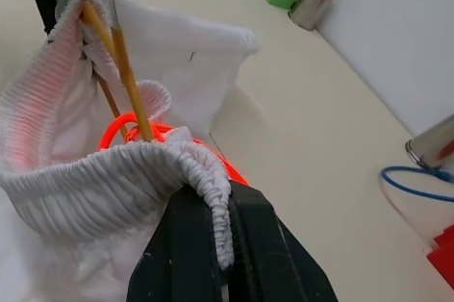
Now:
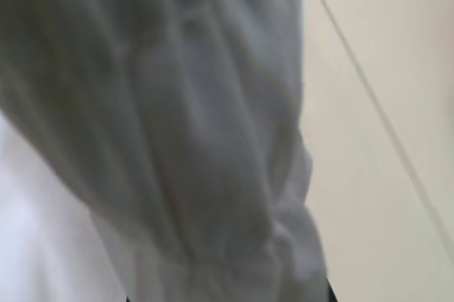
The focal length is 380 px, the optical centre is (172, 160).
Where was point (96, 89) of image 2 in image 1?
out of view
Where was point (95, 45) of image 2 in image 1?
out of view
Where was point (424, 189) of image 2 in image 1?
out of view
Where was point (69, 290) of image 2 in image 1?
out of view
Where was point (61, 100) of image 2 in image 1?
out of view
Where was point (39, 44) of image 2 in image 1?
out of view
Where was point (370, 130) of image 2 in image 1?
out of view
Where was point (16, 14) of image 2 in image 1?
out of view
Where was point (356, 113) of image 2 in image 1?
out of view
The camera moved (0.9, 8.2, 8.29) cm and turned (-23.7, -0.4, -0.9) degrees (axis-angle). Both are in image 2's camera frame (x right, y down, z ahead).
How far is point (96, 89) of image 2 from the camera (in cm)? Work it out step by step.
Same point in image 1: out of view, so can't triangulate
Depth ≈ 8.3 cm
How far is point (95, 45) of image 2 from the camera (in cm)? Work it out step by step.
Same point in image 1: out of view, so can't triangulate
Depth ≈ 8.0 cm
